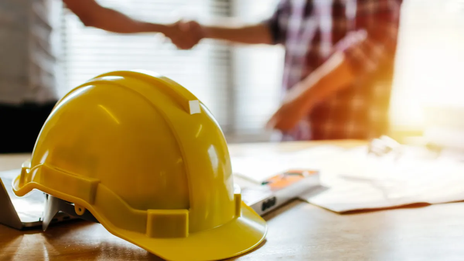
the hard hat brim located at (186, 246) distance from the surface at (206, 192) (cm): 6
the hard hat brim located at (186, 246) z distance from camera (cm): 62
the surface at (206, 192) z-depth (cm): 64
camera range to the surface at (192, 182) (cm): 63
